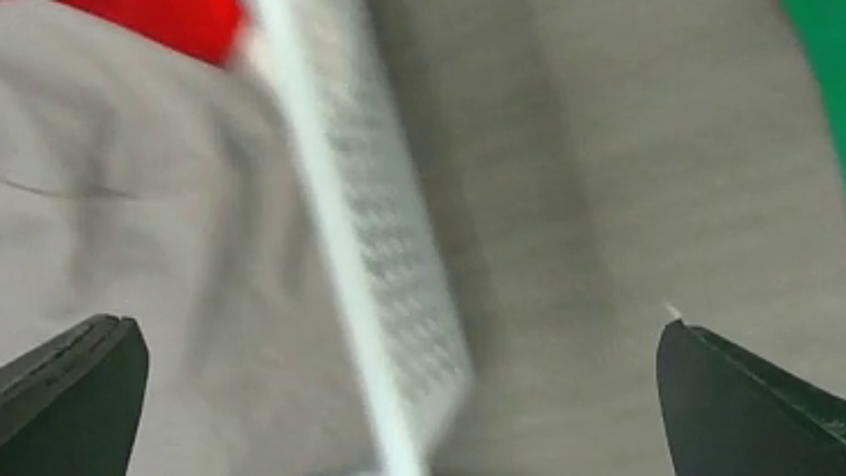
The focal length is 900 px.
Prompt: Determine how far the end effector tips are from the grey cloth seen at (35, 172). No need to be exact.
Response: 20 centimetres

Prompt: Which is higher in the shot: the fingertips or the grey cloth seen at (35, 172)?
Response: the grey cloth seen at (35, 172)

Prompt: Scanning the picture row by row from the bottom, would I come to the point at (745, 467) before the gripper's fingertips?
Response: yes

